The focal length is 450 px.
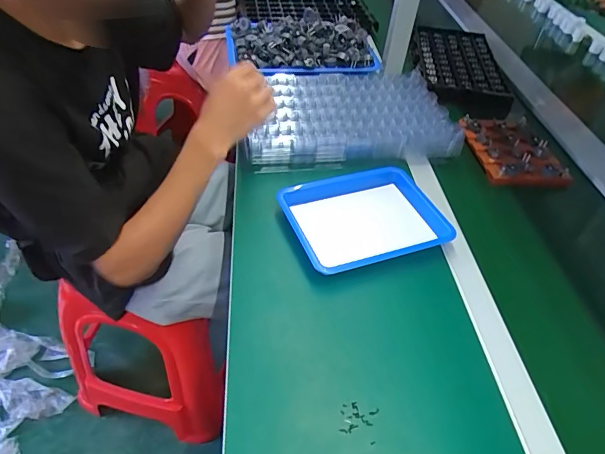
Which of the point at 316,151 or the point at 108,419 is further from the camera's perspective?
the point at 108,419

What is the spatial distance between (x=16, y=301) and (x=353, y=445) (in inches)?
47.67

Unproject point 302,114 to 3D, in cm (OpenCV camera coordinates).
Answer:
(0.0, -19.5, 77.7)

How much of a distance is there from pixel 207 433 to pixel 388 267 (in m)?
0.726

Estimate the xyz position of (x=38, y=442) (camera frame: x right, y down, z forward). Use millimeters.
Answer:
(-616, 501, 1044)

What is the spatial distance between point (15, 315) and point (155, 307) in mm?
734

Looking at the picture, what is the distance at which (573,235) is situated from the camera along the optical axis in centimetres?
122.9

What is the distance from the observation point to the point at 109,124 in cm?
66.7

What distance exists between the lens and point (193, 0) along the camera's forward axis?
2.296 feet

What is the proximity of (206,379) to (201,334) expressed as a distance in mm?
122

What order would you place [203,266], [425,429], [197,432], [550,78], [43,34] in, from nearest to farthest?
[425,429]
[43,34]
[203,266]
[197,432]
[550,78]

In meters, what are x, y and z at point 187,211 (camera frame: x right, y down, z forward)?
(-0.160, -0.022, 0.619)

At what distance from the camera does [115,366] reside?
1214 mm

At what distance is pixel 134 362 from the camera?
1221mm

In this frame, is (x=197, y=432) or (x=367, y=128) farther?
(x=197, y=432)

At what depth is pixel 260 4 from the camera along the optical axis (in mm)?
1160

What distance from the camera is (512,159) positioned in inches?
31.28

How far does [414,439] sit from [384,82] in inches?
25.51

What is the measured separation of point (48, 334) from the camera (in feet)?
3.962

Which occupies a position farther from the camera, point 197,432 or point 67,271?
point 197,432

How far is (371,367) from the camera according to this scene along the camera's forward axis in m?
0.500

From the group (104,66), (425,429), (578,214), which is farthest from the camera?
(578,214)

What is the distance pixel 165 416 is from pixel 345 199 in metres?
0.688
